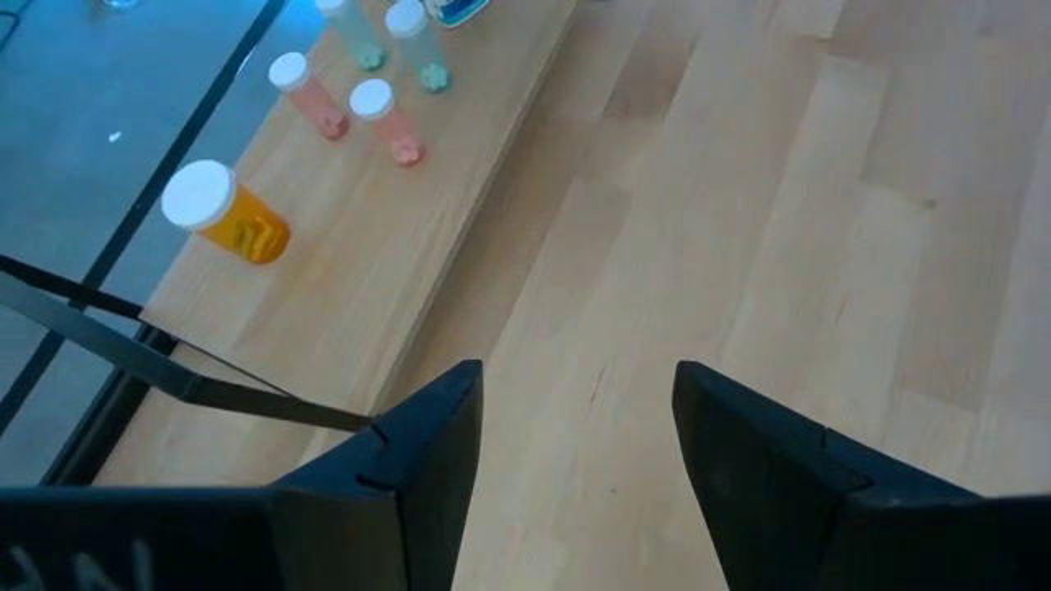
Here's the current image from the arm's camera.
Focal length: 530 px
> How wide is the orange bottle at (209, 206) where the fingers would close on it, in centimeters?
Approximately 3.9cm.
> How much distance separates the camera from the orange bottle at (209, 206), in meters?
0.311m.
